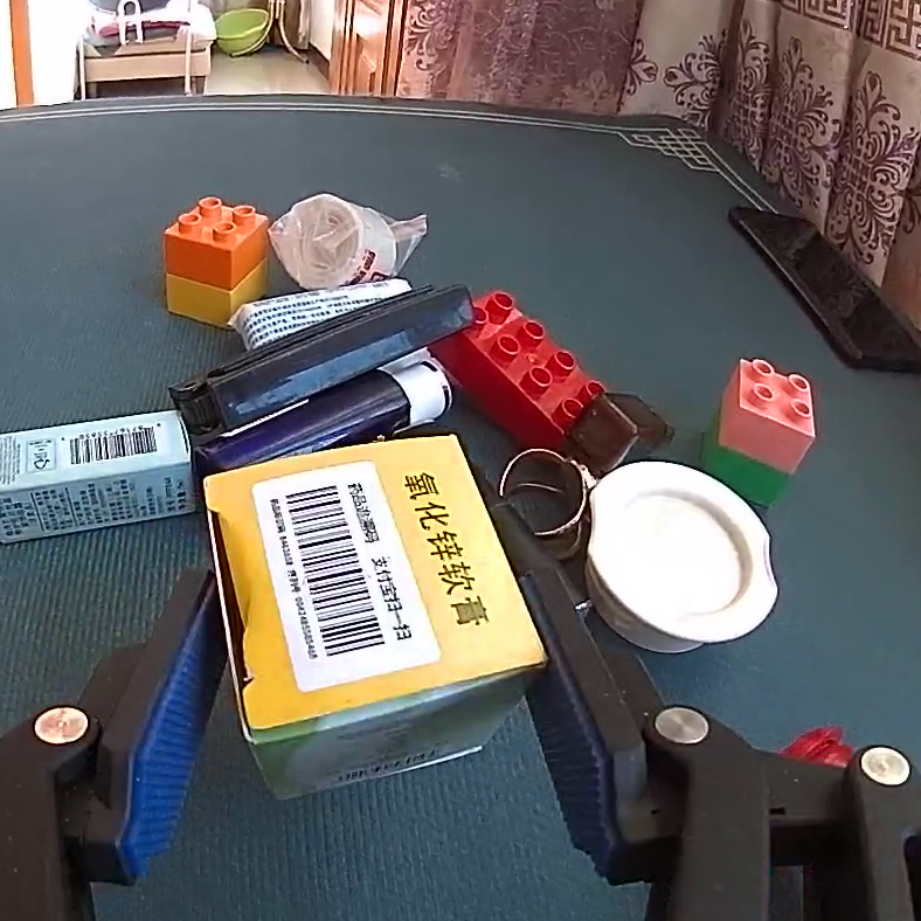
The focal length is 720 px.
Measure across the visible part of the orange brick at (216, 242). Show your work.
Real size ≈ 4.3 cm
Edge pixels: (164, 231), (266, 254)
Size in pixels = √((266 − 164)² + (254 − 231)²) = 105 px
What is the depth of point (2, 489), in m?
0.18
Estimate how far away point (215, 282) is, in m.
0.28
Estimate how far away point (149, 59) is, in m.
2.92
